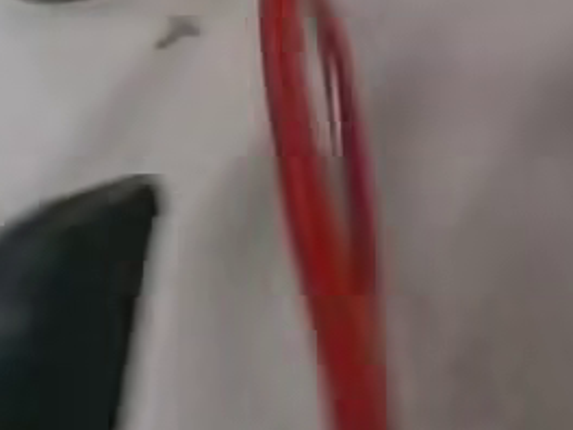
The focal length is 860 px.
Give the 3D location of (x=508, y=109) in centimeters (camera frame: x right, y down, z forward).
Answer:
(3.6, -1.7, 13.5)

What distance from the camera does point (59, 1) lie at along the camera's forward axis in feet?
0.538

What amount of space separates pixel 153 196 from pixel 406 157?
0.156ft

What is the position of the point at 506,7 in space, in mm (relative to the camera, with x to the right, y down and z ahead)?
(38, -36, 142)

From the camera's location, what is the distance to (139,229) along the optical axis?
10.0cm

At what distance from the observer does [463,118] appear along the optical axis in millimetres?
136

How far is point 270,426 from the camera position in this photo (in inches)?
4.64

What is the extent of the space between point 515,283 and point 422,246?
0.015 metres

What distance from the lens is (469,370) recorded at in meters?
0.120

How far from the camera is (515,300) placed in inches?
4.82

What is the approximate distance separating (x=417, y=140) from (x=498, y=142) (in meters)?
0.013

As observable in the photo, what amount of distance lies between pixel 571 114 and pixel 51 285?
0.295 feet

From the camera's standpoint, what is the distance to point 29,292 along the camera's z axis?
0.237ft

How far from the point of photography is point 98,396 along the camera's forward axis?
8.4cm

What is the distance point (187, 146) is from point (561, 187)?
0.204 feet

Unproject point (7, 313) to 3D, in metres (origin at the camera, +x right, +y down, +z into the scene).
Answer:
(-0.021, 0.007, 0.070)

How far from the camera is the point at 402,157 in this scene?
5.34 inches
